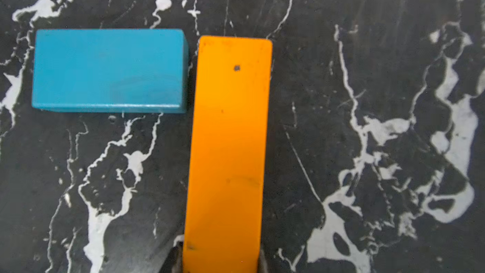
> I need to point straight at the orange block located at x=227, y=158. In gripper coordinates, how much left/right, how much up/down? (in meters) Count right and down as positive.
0.001, -0.042
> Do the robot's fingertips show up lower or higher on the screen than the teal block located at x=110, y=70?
lower
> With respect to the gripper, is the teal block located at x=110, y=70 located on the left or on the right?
left
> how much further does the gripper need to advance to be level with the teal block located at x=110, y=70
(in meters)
0.025
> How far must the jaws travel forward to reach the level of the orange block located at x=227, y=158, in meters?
0.005
